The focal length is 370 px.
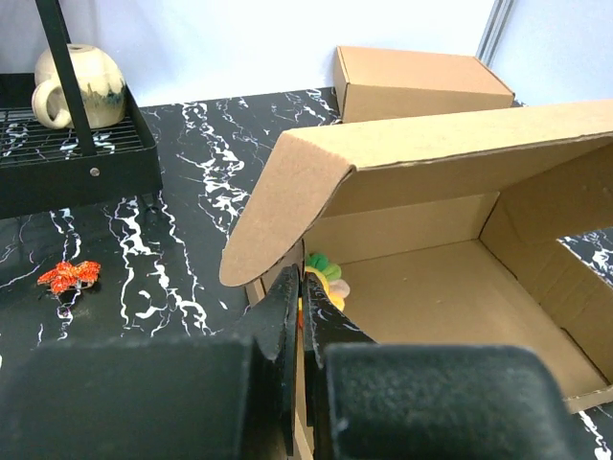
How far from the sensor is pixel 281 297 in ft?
0.354

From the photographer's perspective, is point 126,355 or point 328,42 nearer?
point 126,355

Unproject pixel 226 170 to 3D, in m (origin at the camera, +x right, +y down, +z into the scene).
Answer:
(-0.102, -0.079, 0.467)

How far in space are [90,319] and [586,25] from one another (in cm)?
84.4

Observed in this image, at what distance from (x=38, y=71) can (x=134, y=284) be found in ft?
1.051

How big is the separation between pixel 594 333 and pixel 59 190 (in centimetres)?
47.8

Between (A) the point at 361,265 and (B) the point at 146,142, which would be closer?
(A) the point at 361,265

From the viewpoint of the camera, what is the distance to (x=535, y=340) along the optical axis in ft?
1.022

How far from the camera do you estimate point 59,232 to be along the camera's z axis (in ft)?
1.203

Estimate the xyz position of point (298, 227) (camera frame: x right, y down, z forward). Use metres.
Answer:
(-0.003, -0.002, 0.130)

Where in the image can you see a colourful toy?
[327,274]

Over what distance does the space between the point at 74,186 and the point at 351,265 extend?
272mm

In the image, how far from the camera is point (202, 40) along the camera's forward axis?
58.0 cm

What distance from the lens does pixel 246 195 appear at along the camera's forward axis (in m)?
0.432

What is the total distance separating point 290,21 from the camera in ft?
2.025

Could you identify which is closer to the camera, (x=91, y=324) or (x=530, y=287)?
(x=91, y=324)

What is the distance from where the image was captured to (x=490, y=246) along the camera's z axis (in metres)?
0.387

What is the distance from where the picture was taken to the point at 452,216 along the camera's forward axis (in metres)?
0.361
